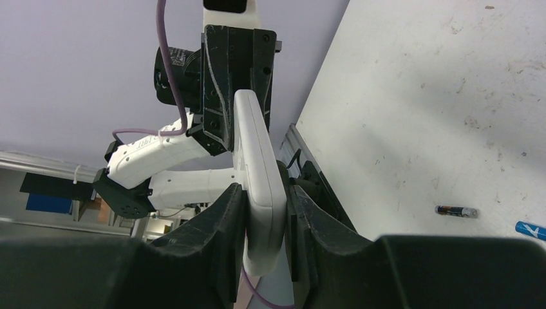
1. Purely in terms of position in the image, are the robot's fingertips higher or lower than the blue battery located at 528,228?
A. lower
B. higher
B
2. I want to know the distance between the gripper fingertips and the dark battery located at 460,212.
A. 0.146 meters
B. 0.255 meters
B
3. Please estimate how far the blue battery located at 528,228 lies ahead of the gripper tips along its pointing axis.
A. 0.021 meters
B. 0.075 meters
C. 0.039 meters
A
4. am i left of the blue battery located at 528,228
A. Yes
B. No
A
